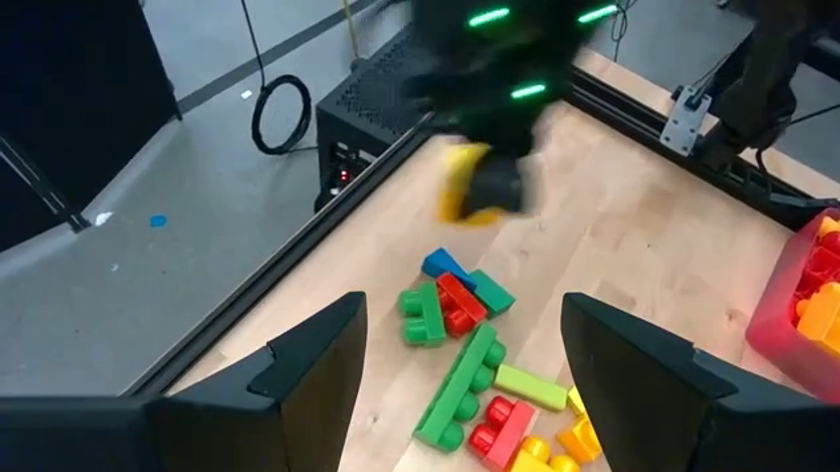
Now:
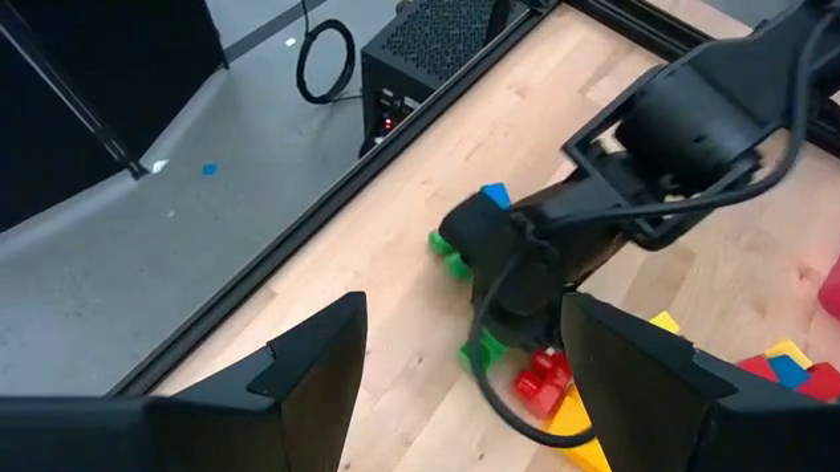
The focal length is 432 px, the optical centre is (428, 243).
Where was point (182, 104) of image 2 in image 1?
[131, 155]
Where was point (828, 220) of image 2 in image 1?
[748, 264]
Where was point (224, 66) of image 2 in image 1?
[177, 118]
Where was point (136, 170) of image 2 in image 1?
[76, 223]
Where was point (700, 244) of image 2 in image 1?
[638, 290]
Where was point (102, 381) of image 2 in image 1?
hidden
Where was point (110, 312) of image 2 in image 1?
[38, 378]
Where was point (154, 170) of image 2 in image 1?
[97, 222]
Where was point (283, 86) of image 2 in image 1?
[238, 137]
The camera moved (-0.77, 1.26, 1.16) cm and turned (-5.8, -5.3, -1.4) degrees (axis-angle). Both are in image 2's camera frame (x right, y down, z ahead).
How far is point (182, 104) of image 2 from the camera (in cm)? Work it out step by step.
Match in image 1: (131, 155)
Lens distortion: small
Without the rotation = (131, 155) rotated by (5.8, 5.3, 1.4) degrees = (182, 108)
Shift in y = 108 - 104 = 4 px, too small to triangulate
Depth by eye ~ 145.7 cm
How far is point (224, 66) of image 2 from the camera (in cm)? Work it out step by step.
Match in image 1: (177, 118)
Lens distortion: small
Without the rotation = (177, 118) rotated by (5.8, 5.3, 1.4) degrees = (224, 71)
Shift in y = 71 - 66 = 5 px, too small to triangulate
Depth by eye ~ 157.7 cm
